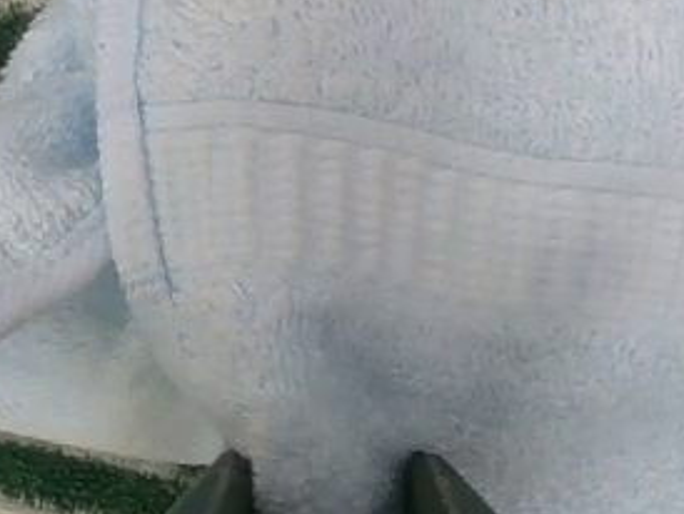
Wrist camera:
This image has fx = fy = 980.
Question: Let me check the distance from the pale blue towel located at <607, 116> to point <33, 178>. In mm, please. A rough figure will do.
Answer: ~82 mm.

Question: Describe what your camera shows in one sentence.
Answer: A pale blue terry towel with a ribbed woven band fills most of the view, with two dark gripper fingertips at the bottom edge and patches of dark green at the left.

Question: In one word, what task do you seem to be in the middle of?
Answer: Folding

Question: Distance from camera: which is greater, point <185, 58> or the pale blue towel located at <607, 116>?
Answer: The pale blue towel located at <607, 116>.

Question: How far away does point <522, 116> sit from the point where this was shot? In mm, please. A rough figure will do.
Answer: ~141 mm.

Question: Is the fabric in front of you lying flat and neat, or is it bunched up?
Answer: Loosely bunched up

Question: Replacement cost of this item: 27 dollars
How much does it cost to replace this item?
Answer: 27 dollars

